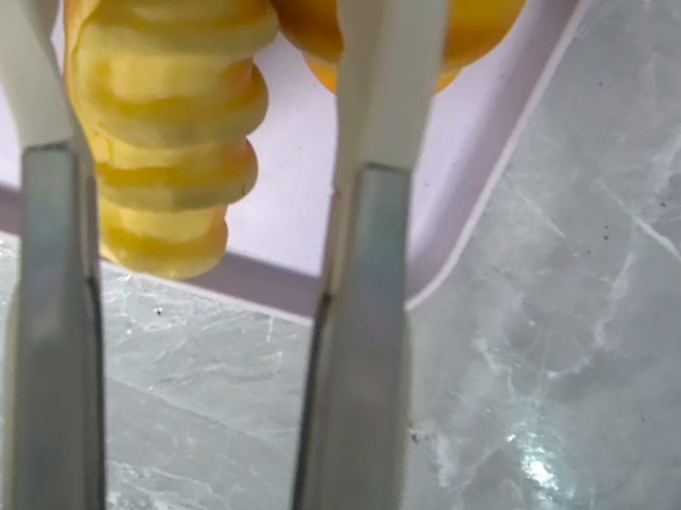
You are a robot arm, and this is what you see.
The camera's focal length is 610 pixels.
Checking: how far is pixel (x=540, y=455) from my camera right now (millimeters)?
Pixel (x=540, y=455) sits about 264mm away.
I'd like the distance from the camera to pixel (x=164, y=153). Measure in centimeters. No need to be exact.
It's about 11cm away.
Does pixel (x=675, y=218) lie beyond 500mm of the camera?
nope
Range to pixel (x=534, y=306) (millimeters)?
Approximately 230mm.
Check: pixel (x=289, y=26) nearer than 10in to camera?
yep
